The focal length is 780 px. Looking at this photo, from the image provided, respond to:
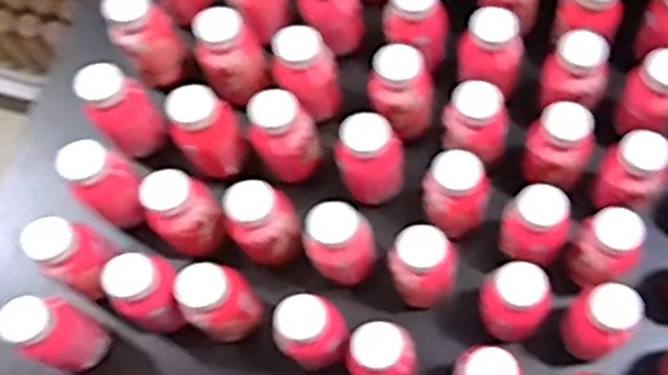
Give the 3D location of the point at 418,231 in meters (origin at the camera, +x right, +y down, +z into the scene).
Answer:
(0.075, 0.039, 0.687)

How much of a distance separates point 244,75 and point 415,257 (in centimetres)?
28.2

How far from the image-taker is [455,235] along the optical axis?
774 millimetres

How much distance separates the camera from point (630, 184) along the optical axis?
28.40 inches

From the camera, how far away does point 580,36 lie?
742mm

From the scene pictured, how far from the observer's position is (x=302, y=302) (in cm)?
67.7

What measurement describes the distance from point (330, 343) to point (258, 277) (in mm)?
145

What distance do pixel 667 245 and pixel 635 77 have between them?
7.26 inches

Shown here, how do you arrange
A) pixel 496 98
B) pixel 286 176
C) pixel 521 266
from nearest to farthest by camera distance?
pixel 521 266 → pixel 496 98 → pixel 286 176

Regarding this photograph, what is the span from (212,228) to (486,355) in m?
0.296

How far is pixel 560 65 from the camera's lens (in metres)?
0.758

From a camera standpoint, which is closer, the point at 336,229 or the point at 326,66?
the point at 336,229

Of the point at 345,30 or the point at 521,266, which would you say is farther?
the point at 345,30

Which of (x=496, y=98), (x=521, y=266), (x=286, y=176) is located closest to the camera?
(x=521, y=266)

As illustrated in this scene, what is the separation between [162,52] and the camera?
0.867 metres

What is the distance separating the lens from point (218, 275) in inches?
27.64

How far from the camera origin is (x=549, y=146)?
0.740 meters

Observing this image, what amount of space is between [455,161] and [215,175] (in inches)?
10.75

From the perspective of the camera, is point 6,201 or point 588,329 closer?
point 588,329

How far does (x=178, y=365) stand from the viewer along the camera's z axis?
0.792 metres

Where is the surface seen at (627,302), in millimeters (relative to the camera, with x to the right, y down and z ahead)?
(253, 100, 652)

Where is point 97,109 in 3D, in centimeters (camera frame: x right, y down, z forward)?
(-23.0, -7.6, 79.3)

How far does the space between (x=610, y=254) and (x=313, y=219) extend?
0.271 metres
